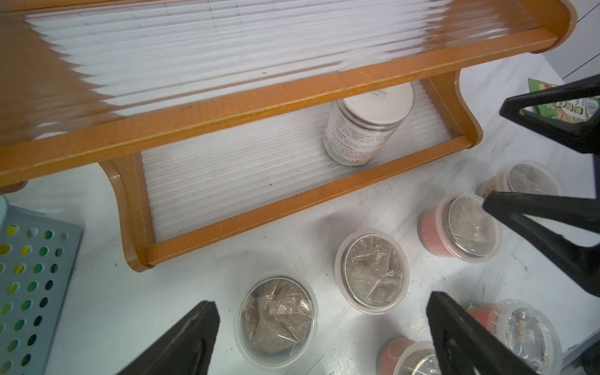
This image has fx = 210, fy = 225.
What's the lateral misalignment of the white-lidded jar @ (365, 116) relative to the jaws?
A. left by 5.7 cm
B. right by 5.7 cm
B
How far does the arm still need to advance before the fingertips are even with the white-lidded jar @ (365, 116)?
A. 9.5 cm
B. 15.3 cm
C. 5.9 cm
B
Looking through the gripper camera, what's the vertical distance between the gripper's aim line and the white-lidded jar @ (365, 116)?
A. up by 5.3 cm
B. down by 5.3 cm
A
